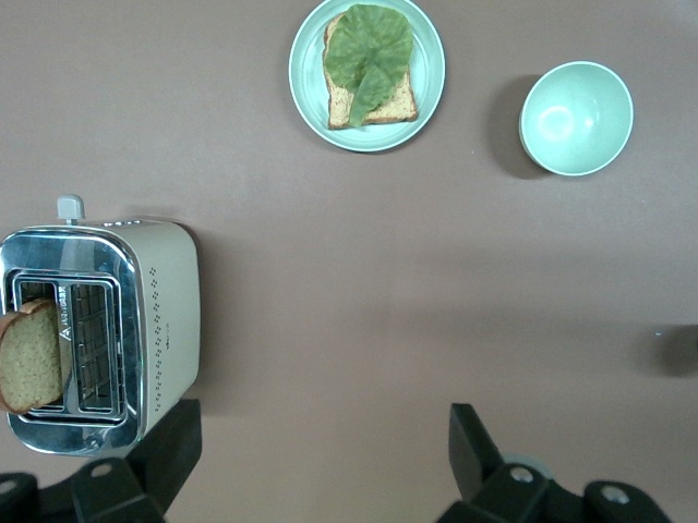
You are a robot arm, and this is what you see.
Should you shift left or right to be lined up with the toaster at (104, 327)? left
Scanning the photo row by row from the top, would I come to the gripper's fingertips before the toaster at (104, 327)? no
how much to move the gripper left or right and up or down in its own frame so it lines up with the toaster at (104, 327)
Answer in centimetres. left by 26.2 cm, down by 3.1 cm
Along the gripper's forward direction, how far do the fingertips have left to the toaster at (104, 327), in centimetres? 29.3 cm
